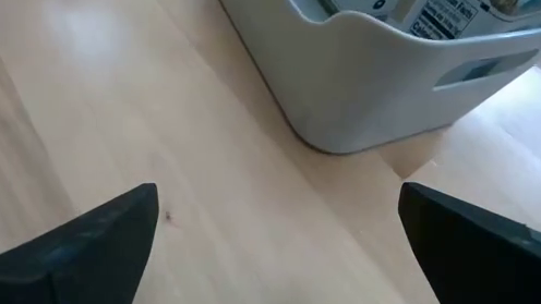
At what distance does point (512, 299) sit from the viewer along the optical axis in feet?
0.249

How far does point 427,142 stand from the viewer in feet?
0.669

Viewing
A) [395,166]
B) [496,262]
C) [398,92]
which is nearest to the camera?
[496,262]

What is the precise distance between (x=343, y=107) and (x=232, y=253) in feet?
0.247

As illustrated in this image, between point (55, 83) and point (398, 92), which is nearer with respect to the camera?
point (398, 92)

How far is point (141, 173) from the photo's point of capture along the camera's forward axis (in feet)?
0.503

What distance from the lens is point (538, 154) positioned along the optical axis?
0.219 m

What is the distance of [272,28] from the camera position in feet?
0.568

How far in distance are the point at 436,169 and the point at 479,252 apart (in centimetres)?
11.9

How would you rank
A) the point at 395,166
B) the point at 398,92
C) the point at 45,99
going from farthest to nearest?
the point at 395,166 > the point at 45,99 > the point at 398,92

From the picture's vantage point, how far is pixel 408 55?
117 mm

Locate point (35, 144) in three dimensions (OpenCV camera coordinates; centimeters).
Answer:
(-10.3, -0.3, 14.9)

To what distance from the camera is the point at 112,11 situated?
204mm

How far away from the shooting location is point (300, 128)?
0.586 feet

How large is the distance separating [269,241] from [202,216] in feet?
0.100

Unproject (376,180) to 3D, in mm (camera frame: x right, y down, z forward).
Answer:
(53, 14, 181)

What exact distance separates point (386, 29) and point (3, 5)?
20.6 cm

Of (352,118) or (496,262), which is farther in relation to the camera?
(352,118)

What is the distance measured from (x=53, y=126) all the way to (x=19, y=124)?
15 millimetres

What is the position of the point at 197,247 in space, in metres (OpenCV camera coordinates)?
(-0.029, 0.038, 0.142)

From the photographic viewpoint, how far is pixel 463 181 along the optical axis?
19.4 cm

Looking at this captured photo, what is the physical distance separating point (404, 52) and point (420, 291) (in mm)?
101
